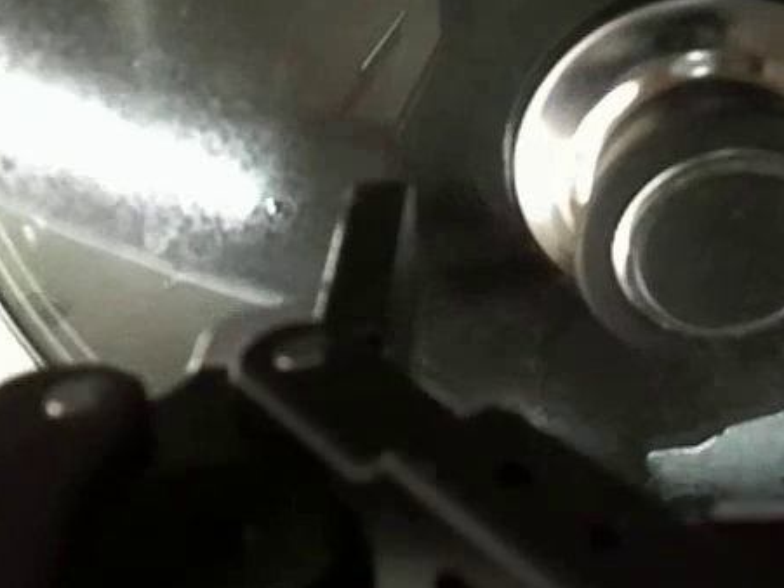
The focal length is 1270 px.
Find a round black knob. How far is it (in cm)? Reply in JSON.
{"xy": [732, 214], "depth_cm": 18.1}
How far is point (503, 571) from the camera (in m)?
0.084
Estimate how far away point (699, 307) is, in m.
0.189
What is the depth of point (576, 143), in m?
0.195
